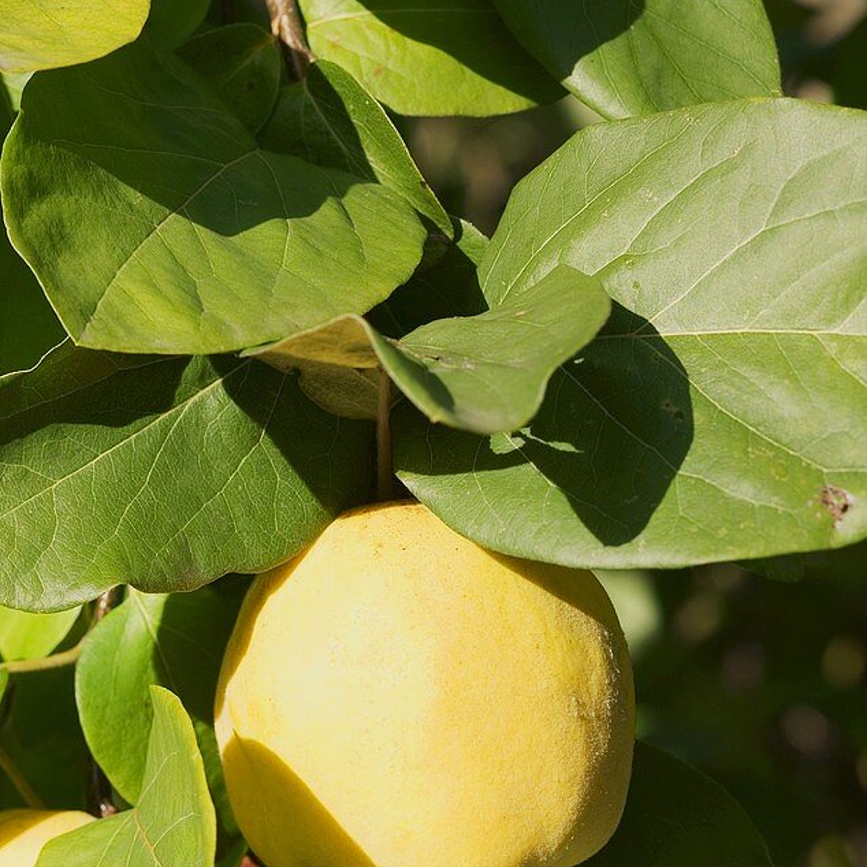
<question>Please tell me the depth of the ripe yellow fruit located at (423, 717) as seen from the camera. Round it.</question>
<answer>approx. 0.39 meters</answer>
